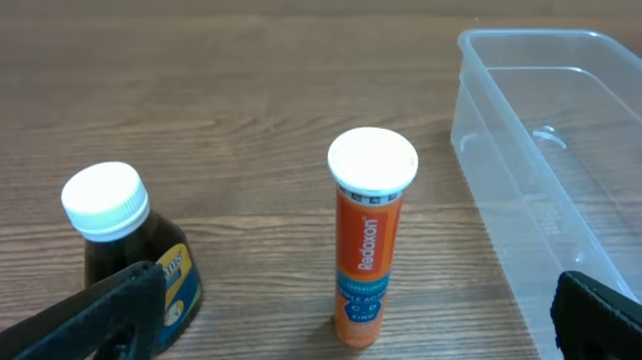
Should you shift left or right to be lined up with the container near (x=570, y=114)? Right.
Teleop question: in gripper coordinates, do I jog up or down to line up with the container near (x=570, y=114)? Down.
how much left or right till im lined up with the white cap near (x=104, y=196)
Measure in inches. Left 4.1 in.
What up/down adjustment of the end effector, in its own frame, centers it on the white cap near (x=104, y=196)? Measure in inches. Down 0.8 in.
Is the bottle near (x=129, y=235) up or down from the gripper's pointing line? Down.
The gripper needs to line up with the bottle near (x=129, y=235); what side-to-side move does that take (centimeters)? Left 9.9 cm.
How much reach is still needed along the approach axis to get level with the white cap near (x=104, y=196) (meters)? About 0.067 m.
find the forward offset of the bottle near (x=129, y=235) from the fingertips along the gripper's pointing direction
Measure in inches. About 2.7 in.
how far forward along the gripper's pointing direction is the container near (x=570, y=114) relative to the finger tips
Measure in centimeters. About 27.4 cm.
